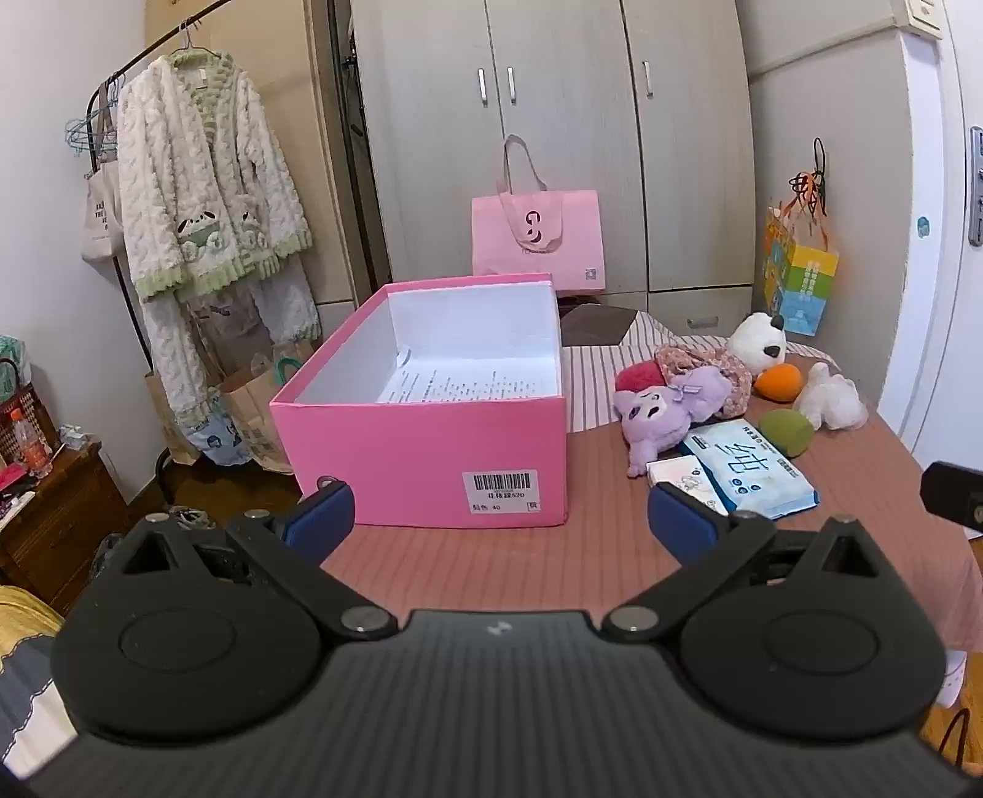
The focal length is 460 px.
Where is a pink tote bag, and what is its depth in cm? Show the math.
Location: (544, 231)
Edges: (471, 215), (599, 213)
Apparent size = √((599 - 471)² + (215 - 213)²) = 128 px
Physical size ≈ 31.1 cm
Distance from the camera = focal length · physical size / apparent size = 460 · 31.1 / 128 = 111.8 cm
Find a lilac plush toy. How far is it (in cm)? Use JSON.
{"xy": [657, 417], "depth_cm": 36.6}
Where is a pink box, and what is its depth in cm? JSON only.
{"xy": [435, 441], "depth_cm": 28.9}
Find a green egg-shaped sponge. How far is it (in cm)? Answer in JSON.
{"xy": [786, 430], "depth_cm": 33.7}
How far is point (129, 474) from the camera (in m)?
1.200
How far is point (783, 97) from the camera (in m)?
0.828
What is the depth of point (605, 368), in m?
0.533
